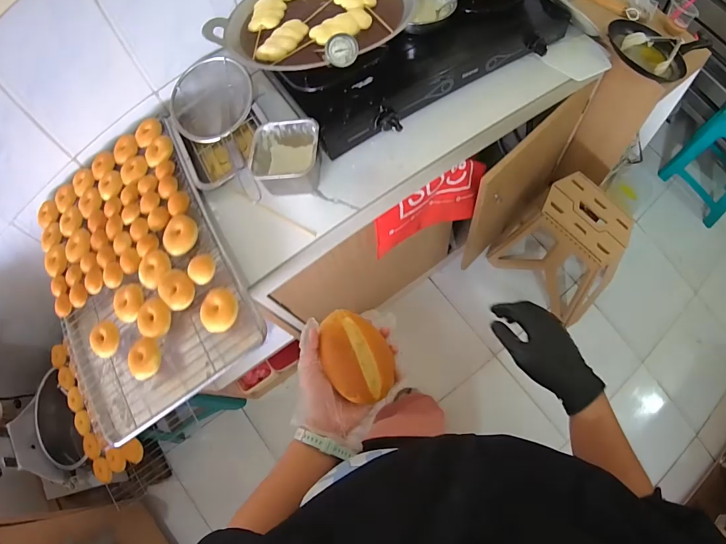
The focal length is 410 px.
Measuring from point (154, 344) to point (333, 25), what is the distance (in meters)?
0.615

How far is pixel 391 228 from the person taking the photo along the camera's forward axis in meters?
0.826

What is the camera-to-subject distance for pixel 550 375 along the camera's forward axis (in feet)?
1.295

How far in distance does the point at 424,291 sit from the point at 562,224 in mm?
491

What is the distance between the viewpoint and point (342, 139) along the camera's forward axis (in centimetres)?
69.9

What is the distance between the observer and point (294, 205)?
72.4cm

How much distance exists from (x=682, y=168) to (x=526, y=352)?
1.632 meters

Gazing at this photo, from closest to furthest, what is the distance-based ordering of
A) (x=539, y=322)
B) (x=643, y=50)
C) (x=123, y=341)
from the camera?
(x=539, y=322) → (x=123, y=341) → (x=643, y=50)

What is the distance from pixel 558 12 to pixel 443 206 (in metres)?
0.553

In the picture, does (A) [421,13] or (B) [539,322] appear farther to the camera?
(A) [421,13]

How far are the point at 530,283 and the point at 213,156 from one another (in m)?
1.115

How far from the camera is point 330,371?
47.1 cm

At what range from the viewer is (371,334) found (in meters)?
0.500

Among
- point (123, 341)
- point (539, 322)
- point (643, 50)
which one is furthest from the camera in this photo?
point (643, 50)

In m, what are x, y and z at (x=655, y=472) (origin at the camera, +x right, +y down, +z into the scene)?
(1.053, 0.774, 1.096)

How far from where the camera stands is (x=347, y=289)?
3.174ft

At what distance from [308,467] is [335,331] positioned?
166 mm

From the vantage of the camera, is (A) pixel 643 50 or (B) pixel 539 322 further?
(A) pixel 643 50

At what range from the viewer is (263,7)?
2.146 ft

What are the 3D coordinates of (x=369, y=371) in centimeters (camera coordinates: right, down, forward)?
(0.6, 11.5, 46.4)

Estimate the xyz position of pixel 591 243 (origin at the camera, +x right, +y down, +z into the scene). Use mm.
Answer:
(609, -74, 971)

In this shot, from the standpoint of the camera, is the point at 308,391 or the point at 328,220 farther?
the point at 328,220

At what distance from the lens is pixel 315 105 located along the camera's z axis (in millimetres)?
703
